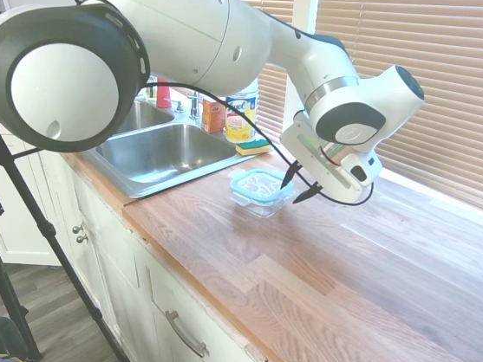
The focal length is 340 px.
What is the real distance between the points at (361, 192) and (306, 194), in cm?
12.8
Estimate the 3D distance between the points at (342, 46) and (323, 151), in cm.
18.3
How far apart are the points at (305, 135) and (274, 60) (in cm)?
19.5
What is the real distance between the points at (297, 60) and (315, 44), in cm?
3.3
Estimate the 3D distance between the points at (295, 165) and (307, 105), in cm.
21.0
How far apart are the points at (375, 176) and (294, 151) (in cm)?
16.2
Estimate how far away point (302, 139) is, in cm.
67.0
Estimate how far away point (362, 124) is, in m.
0.484
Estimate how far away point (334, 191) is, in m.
0.667
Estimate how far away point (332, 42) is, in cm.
53.1
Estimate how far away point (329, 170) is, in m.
0.655
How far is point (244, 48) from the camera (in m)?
0.337
